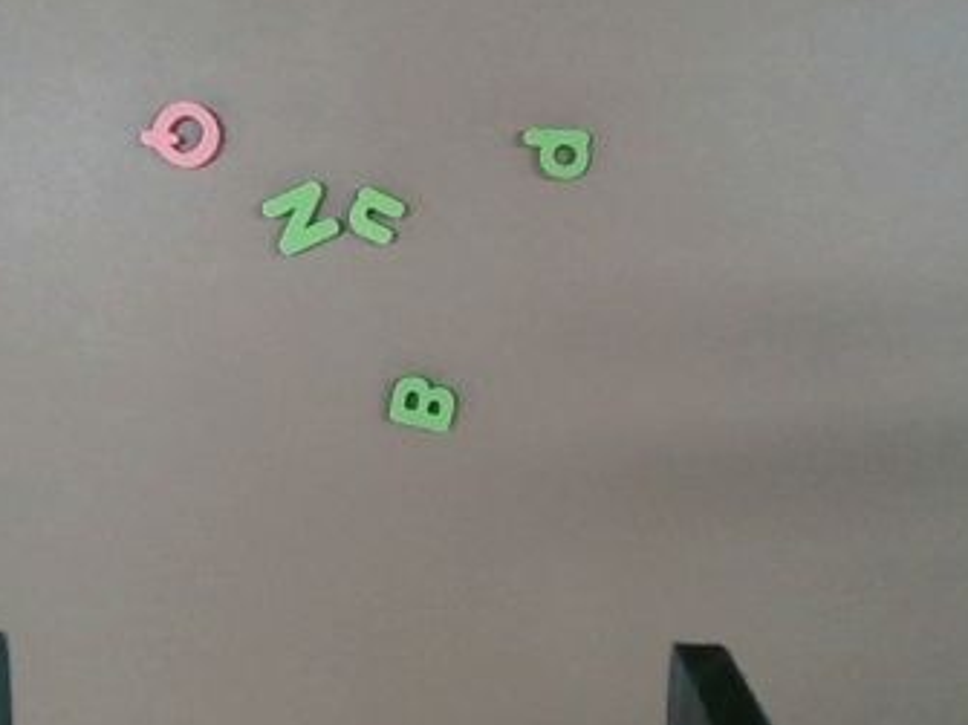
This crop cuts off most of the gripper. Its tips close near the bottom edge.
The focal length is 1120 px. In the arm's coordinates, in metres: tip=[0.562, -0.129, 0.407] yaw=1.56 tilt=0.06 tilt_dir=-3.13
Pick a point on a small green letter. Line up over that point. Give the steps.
Small green letter: pixel (423, 405)
Going straight down, the gripper lands at: (394, 375)
Gap right in the image ~ 0.015 m
Gap up in the image ~ -0.015 m
Image right, in the arm's axes = (cos(yaw), sin(yaw)) = (cos(1.56), sin(1.56)) = (0.011, 1.000)
Image up, in the arm's axes = (-sin(yaw), cos(yaw)) = (-1.000, 0.011)
Move = gap right * image right + gap up * image up = 0.015 * (0.011, 1.000) + (-0.015) * (-1.000, 0.011) = (0.015, 0.015) m
Goal = tip + move = (0.562, -0.129) + (0.015, 0.015) = (0.577, -0.114) m
Distance to move = sqrt(0.015**2 + 0.015**2) = 0.021 m
Lined up before moving (within 0.02 m)? 0.021 >= 0.02, so no
